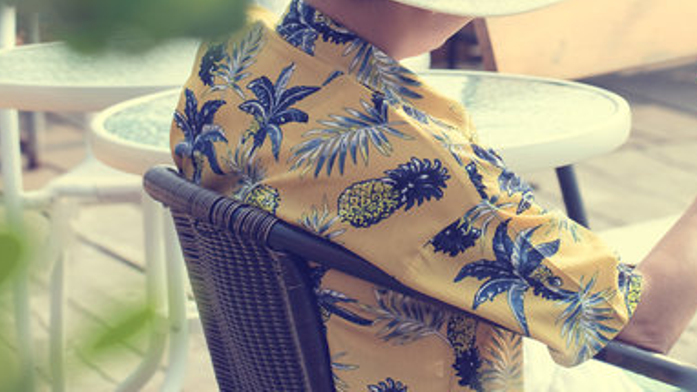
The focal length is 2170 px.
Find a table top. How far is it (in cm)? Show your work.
Position in the image: (486, 95)
Endpoints: (92, 132), (628, 113)
Apparent size = √((628 - 92)² + (132 - 113)²) = 536 px
Actual size ≈ 61.5 cm
Distance from the camera = focal length · actual size / apparent size = 2170 · 61.5 / 536 = 249.0 cm
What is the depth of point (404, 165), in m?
1.795
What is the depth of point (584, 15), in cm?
303.2
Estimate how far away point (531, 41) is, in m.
2.954
